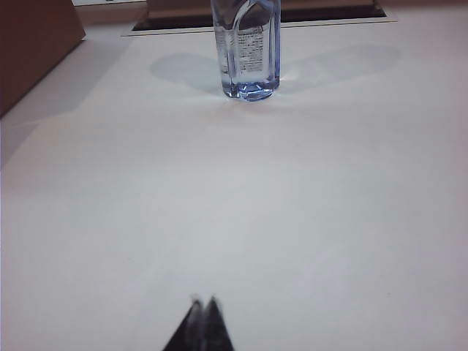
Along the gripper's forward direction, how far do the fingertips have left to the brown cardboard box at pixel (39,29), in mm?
Estimated 375 mm.
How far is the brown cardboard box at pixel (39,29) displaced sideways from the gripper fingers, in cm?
24.3 cm to the left, roughly.
